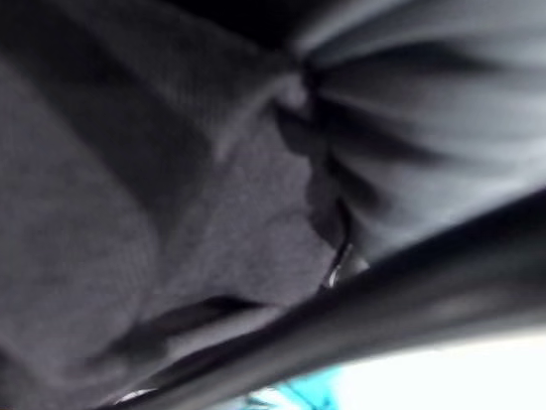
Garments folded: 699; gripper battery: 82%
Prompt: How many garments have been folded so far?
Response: 699 garments

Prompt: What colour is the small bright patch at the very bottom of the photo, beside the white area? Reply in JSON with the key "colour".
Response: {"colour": "turquoise"}

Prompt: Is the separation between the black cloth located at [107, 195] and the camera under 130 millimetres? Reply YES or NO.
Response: YES

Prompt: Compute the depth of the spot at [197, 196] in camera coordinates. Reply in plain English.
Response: The picture puts the spot at [197, 196] at a depth of 69 millimetres.

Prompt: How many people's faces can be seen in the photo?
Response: There are no faces in view.

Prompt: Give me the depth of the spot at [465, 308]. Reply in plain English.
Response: The z-distance from the camera to the spot at [465, 308] is 38 millimetres.

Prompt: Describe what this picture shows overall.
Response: It is a blurry close-up of dark, folded fabric, with a smoother, shinier gathered material to the right. A dark band runs diagonally across the lower part of the view. Beyond it is a very bright area with a patch of vivid colour at the bottom edge.

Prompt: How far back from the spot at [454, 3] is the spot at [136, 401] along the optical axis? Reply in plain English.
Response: The offset in depth of the spot at [136, 401] relative to the spot at [454, 3] is 25 millimetres.

